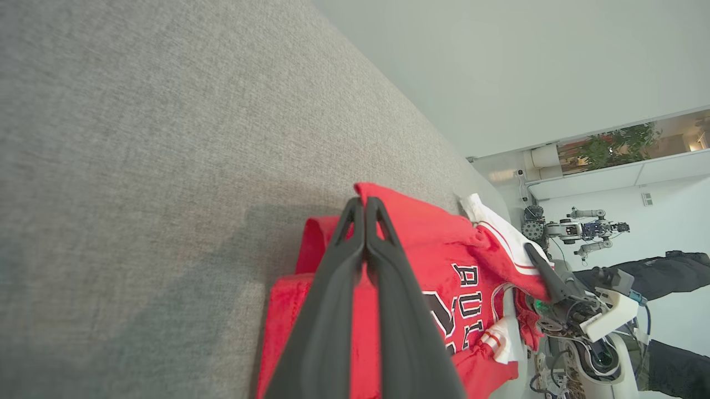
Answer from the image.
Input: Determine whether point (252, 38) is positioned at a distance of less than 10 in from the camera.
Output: Yes.
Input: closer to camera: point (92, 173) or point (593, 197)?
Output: point (92, 173)
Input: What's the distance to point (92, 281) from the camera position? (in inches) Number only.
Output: 3.0
